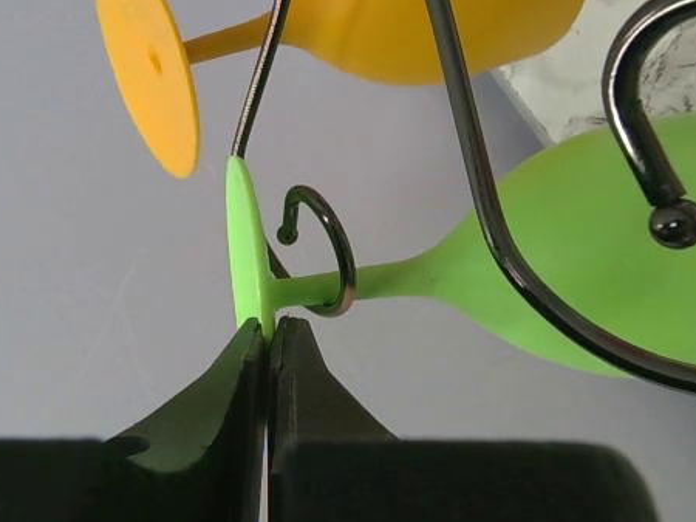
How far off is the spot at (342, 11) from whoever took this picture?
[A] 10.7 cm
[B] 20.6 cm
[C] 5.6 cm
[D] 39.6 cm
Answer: [B] 20.6 cm
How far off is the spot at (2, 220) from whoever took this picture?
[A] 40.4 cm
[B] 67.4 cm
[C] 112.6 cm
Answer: [A] 40.4 cm
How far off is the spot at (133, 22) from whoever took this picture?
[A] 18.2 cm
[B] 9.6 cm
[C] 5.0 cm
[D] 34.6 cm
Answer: [A] 18.2 cm
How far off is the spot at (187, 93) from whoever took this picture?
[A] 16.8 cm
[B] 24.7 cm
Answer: [A] 16.8 cm
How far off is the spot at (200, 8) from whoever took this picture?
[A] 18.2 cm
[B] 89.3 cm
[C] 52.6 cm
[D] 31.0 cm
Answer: [C] 52.6 cm
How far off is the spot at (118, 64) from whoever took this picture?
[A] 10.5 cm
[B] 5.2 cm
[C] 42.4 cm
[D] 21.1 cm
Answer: [D] 21.1 cm
